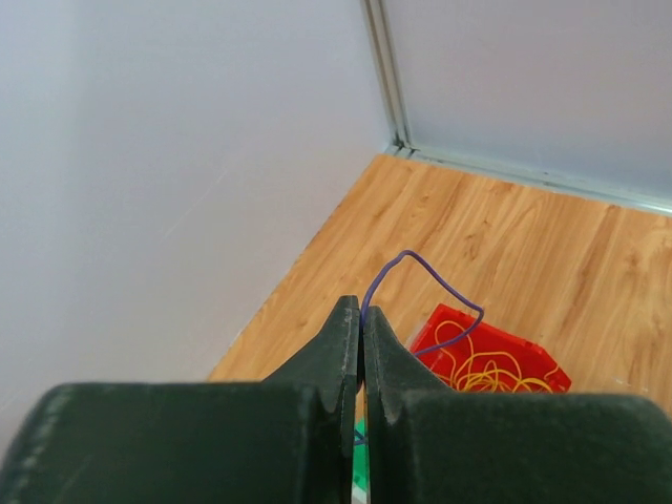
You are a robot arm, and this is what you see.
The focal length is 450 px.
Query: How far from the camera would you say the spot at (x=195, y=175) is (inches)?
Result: Around 23.5 inches.
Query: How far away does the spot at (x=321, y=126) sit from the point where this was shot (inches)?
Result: 30.4 inches, roughly.
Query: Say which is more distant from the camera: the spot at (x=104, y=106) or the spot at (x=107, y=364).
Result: Farther: the spot at (x=107, y=364)
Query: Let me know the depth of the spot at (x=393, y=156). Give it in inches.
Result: Roughly 36.0 inches.
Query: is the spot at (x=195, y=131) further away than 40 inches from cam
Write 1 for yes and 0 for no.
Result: 0
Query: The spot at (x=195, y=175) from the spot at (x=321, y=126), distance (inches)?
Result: roughly 10.3 inches
